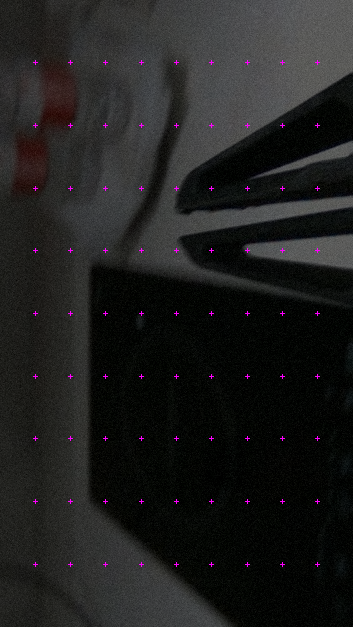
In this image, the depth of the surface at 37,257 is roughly 700 mm.
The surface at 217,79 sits 462 mm from the camera.
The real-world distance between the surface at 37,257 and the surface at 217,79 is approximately 347 mm.
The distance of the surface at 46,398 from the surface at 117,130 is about 373 mm.
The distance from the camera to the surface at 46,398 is 739 mm.
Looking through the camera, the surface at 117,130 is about 542 mm away.
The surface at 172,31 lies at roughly 507 mm from the camera.
